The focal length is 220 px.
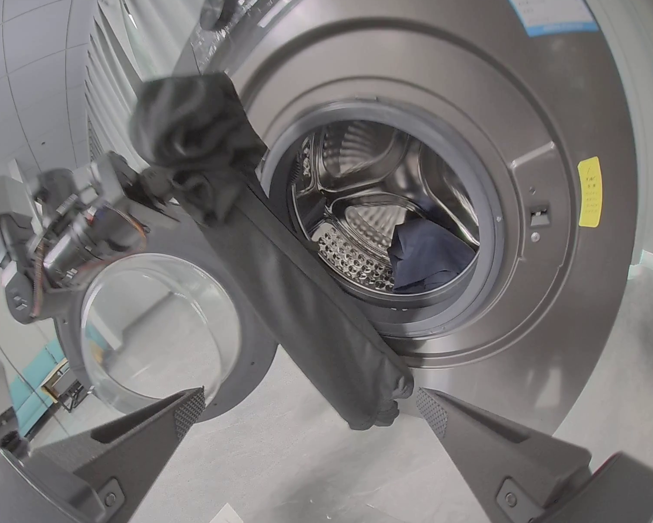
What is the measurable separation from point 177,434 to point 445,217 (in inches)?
21.02

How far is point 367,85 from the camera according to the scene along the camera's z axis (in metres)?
0.17

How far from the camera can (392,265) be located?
0.54 m

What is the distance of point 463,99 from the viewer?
0.460 feet

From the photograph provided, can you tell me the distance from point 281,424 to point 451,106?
2.552ft

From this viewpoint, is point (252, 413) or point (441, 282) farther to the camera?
point (252, 413)

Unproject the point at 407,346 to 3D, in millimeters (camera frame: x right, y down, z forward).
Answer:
(128, 129, 326)

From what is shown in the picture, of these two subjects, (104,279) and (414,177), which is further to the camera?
(414,177)

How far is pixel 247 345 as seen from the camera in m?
0.39

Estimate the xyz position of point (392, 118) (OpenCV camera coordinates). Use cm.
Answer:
(5.9, -12.5, 17.6)

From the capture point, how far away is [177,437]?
6.2cm

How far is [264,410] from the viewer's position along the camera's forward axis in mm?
636

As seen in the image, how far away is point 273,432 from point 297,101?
771mm

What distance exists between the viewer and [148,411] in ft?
0.18

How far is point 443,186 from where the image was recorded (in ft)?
1.42

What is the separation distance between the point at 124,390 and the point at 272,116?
54.2 cm

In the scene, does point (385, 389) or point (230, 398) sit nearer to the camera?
point (385, 389)
